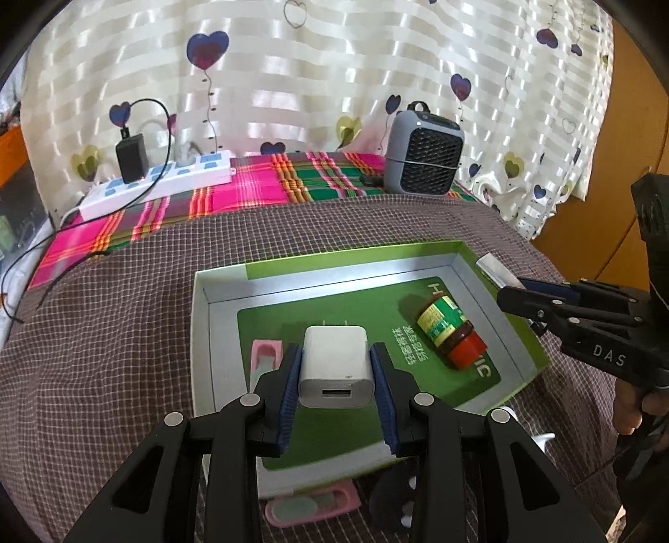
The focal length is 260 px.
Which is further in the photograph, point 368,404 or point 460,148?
point 460,148

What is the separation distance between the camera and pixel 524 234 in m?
0.73

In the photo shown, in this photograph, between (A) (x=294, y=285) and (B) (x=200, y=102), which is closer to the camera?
(A) (x=294, y=285)

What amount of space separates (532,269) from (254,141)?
0.49 meters

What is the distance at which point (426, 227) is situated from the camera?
30.5cm

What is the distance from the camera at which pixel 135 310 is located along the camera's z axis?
16.4 centimetres

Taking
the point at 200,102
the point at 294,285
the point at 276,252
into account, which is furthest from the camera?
the point at 200,102

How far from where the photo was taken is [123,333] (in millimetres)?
149

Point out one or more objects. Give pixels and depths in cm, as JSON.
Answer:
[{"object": "small red-capped bottle", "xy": [450, 332], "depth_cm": 16.1}, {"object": "white USB charger", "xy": [335, 366], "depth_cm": 10.8}, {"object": "green tray", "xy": [517, 328], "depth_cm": 17.5}]

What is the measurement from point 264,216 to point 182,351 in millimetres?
169

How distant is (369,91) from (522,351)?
0.44m

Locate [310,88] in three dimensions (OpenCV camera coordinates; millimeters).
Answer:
(-39, -319, 331)

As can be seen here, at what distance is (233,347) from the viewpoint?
16.3 centimetres

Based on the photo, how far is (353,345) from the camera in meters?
0.12

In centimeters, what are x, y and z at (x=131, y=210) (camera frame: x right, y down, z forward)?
(-27.8, -10.1, 26.3)

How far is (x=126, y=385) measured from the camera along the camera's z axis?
0.12m

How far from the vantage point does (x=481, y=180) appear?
1.927 feet

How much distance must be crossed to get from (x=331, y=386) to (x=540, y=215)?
0.94m
